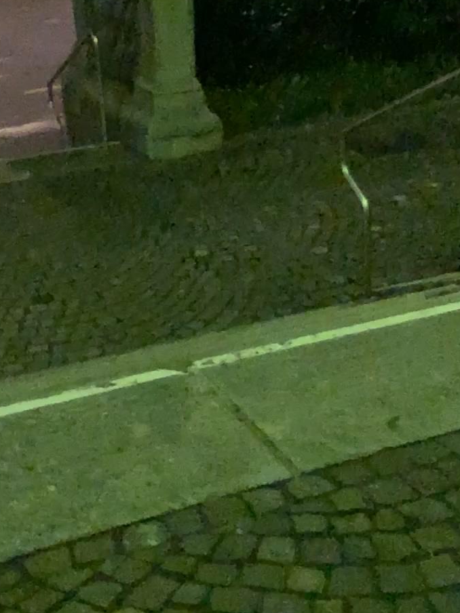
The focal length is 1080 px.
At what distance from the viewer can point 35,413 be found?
2950mm

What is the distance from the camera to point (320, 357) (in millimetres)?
3198

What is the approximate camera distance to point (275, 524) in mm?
2458

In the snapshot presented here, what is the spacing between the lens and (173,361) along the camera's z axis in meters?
3.21

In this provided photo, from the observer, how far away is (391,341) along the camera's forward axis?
3294 mm

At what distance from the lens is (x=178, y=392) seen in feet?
9.91

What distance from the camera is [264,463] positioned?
2.68 meters
